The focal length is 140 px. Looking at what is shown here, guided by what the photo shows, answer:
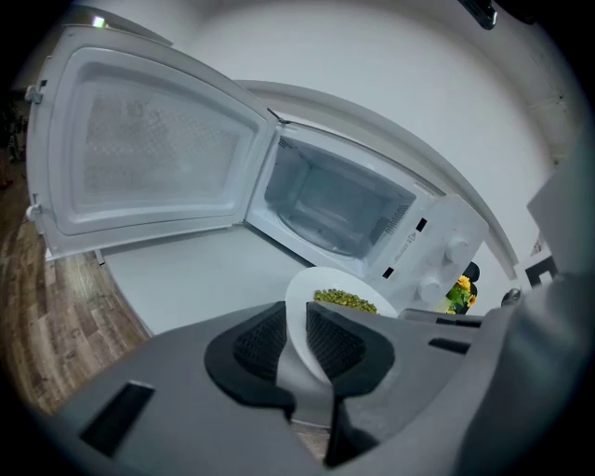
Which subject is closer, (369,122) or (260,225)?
(260,225)

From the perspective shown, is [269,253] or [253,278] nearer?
[253,278]

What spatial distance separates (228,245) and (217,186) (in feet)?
0.363

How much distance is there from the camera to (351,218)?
0.484m

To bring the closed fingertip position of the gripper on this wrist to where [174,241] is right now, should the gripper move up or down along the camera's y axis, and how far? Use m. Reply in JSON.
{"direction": "up", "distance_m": 0.045}

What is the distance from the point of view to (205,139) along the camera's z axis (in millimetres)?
159

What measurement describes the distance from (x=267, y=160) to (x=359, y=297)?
0.297m

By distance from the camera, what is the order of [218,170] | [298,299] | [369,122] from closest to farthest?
[298,299] < [218,170] < [369,122]

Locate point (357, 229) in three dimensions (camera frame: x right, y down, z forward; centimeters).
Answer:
(22.0, -2.6, 48.4)

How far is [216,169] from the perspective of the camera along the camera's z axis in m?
0.203

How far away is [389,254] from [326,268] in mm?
138

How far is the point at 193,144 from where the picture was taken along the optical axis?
0.149m

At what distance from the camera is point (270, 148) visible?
0.849ft

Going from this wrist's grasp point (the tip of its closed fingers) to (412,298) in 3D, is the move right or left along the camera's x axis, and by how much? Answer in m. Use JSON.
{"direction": "right", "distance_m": 0.191}

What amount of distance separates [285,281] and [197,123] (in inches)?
10.84

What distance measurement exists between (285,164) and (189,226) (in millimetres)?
277

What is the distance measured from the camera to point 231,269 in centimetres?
20.4

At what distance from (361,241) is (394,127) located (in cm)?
80.9

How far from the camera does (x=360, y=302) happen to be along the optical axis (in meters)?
0.149

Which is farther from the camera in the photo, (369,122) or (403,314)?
(369,122)

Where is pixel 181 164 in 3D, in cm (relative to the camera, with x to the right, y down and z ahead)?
(-16.1, -10.2, 15.1)

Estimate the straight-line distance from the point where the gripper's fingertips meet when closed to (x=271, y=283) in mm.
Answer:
119

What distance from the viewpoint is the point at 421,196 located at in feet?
0.602

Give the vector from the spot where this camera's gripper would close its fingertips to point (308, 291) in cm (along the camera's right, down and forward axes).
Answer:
(0.4, 0.4, 3.1)

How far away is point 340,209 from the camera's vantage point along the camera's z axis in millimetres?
494

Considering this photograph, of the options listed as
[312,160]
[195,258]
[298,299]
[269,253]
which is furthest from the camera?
[312,160]

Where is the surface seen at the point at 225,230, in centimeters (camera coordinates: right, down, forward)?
(-15.5, -1.4, 28.8)
